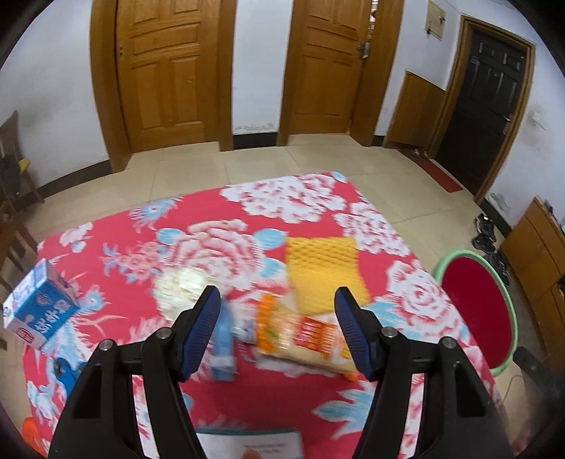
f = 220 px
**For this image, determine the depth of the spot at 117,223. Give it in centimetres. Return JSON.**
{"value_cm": 25.3}

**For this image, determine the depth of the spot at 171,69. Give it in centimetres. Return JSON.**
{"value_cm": 109.8}

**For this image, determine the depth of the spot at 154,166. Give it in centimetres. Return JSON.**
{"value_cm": 136.1}

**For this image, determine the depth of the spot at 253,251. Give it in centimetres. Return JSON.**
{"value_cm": 24.5}

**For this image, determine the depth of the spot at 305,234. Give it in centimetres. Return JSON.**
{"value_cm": 27.1}

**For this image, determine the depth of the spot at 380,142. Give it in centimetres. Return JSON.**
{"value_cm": 194.3}

